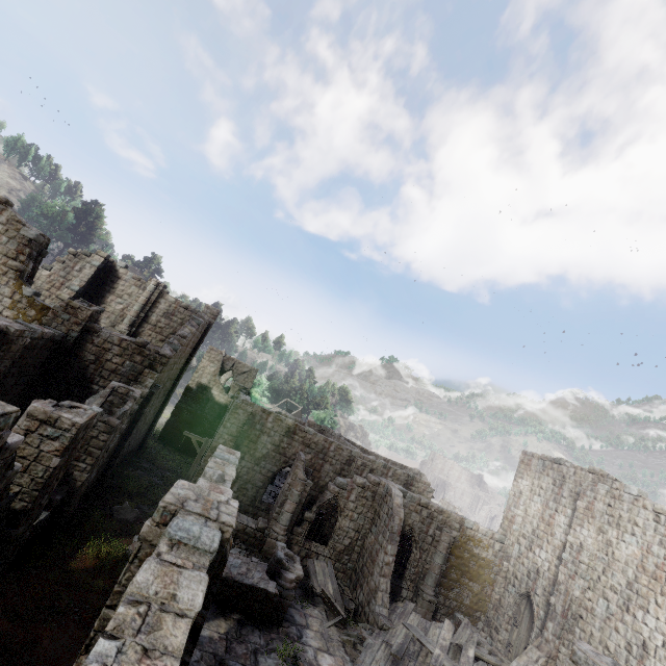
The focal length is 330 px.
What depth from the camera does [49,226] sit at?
49.3 meters

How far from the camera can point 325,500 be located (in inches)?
789

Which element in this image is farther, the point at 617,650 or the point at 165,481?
the point at 165,481

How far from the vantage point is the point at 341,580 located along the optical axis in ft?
64.1

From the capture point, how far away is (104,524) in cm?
1468

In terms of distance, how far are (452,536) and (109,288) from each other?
3143 centimetres

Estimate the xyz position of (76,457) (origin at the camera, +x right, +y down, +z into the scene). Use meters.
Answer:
(-10.24, 4.97, 13.30)

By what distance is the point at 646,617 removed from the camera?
14695 mm

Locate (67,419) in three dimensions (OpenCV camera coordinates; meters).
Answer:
(-7.56, 2.47, 9.47)

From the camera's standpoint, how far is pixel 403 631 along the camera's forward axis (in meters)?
15.1

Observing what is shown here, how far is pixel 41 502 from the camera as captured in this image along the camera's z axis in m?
9.66

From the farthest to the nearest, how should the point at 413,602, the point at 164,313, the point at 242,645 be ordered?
the point at 164,313 → the point at 413,602 → the point at 242,645

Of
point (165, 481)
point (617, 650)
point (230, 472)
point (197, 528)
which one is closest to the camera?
point (197, 528)

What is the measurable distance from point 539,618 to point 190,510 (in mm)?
23082

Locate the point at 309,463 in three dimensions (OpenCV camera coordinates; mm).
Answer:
(-1673, 9333, 23797)

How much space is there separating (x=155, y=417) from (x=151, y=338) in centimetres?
654

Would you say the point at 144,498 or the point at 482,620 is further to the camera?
the point at 482,620

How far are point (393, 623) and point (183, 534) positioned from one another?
16.0 meters

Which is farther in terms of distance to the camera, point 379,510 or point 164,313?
point 164,313

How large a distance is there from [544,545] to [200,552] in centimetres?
2360

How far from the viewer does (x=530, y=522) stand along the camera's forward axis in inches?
856

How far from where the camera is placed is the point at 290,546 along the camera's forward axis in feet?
63.2

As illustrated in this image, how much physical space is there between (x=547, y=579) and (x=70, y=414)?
25.1 m
